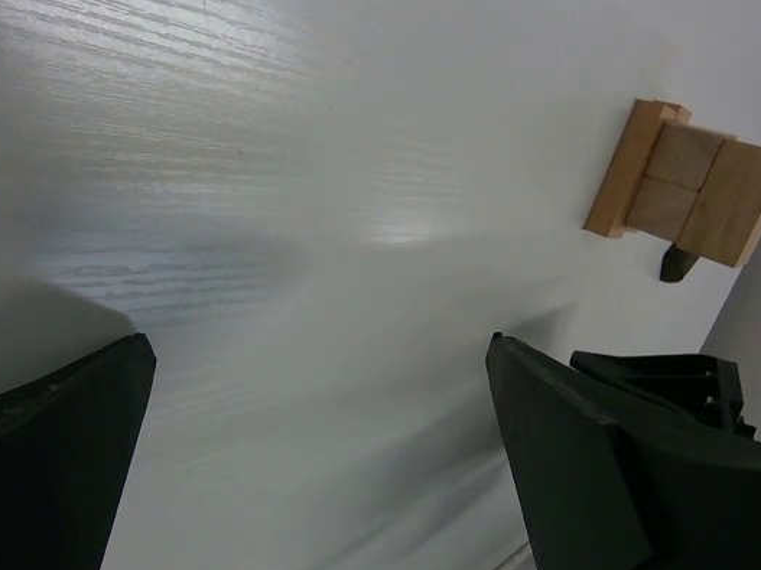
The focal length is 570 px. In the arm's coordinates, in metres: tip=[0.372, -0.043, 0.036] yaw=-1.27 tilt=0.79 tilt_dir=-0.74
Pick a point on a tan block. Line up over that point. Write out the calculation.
Tan block: pixel (662, 207)
Spot straight below the gripper: (248, 299)
Error right in the picture ≈ 0.248 m
Error up in the picture ≈ -0.029 m, after correcting for the viewing angle (in raw pixels, the point is above the landing spot)
Picture right, in the arm's axes = (cos(yaw), sin(yaw)) = (cos(-1.27), sin(-1.27)) = (0.296, -0.955)
Picture up, in the arm's axes = (-sin(yaw), cos(yaw)) = (0.955, 0.296)
Move = error right × picture right + error up × picture up = 0.248 × (0.296, -0.955) + (-0.029) × (0.955, 0.296) = (0.046, -0.245) m
Target = tip + move = (0.372, -0.043) + (0.046, -0.245) = (0.418, -0.288) m
Length of the move = √(0.046² + (-0.245)²) = 0.249 m
Lined up already (within 0.02 m)? 0.249 ≥ 0.02, so no
